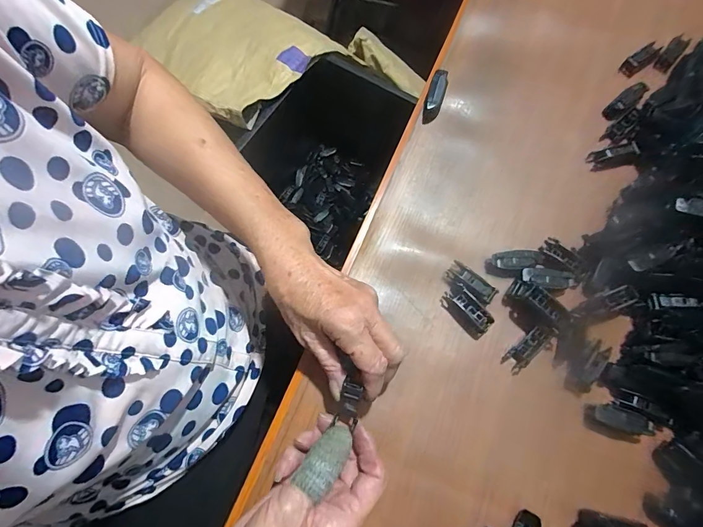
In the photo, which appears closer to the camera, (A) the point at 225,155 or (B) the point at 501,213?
(A) the point at 225,155

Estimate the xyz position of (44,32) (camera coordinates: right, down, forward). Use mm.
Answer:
(-185, -139, 226)

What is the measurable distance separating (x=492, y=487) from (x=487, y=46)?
1.557ft

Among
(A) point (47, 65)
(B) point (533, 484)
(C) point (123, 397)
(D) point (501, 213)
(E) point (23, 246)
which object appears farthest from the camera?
(D) point (501, 213)

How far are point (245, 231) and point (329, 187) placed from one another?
74.0 cm

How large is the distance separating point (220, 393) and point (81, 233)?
21.3 cm

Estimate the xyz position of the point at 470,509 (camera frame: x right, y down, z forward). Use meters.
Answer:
(0.097, 0.199, 0.303)

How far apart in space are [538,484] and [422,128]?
1.176 ft

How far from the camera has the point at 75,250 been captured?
229 mm

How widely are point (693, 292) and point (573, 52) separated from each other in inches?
12.45

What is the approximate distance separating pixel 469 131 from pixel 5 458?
1.524ft

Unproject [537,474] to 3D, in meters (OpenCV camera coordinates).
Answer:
(0.156, 0.177, 0.314)

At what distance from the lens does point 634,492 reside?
31.0 centimetres

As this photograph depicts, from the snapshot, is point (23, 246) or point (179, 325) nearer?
point (23, 246)

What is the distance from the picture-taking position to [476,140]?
41.2 cm

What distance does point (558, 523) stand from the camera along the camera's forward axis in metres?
0.301

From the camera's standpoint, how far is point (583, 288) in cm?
35.6

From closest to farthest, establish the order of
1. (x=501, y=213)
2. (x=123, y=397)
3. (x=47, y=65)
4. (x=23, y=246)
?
(x=23, y=246), (x=47, y=65), (x=123, y=397), (x=501, y=213)

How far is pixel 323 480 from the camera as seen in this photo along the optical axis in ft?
0.810

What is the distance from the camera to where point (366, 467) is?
0.264 m

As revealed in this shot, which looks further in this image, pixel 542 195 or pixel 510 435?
pixel 542 195

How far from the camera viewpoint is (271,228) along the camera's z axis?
0.983 feet

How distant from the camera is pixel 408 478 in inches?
12.12
